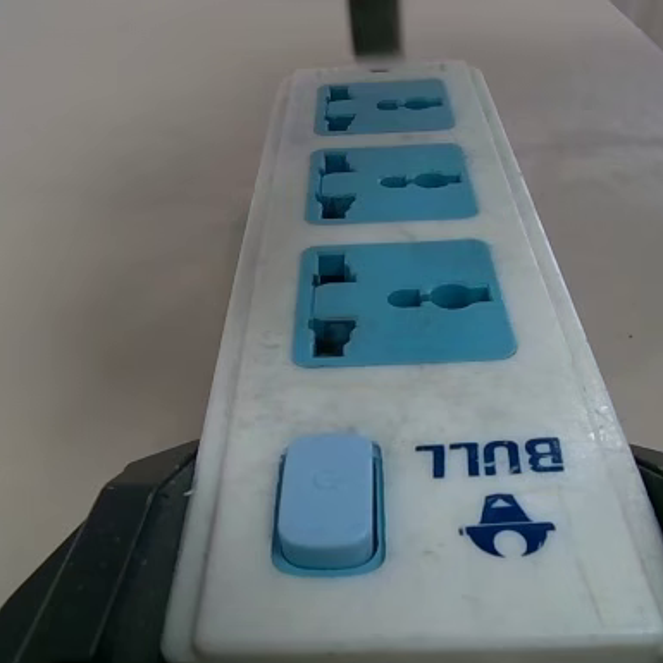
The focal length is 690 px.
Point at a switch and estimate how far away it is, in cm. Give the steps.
Location: (326, 501)
Edges: (276, 503), (381, 503)
Size in pixels = 381 - 276 = 105 px
Actual size ~ 1.2 cm
Distance = focal length * actual size / size in pixels = 690 * 1.2 / 105 = 7.9 cm
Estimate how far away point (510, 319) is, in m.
0.104
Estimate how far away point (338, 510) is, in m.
0.076
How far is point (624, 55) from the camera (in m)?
0.276
